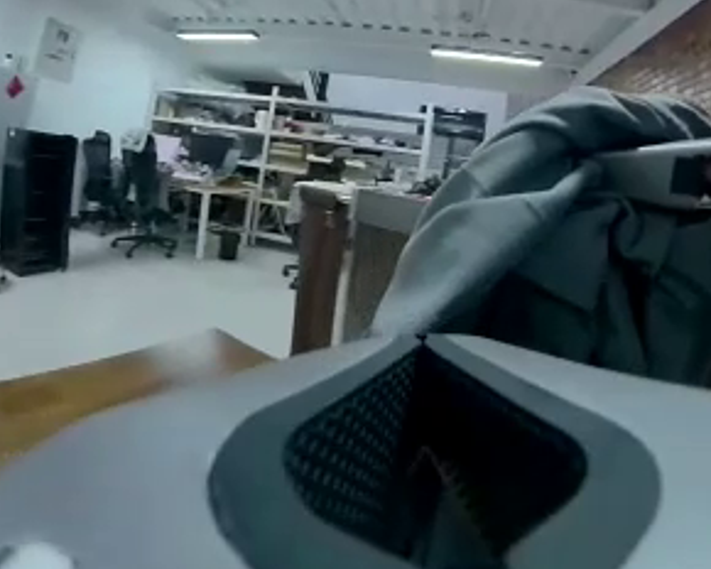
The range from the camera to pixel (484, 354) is 10 centimetres.
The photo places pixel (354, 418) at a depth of 9 centimetres.
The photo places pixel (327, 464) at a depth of 9 centimetres.
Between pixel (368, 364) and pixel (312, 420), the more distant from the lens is pixel (368, 364).
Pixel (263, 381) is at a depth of 9 centimetres.
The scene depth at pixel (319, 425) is 8 centimetres.
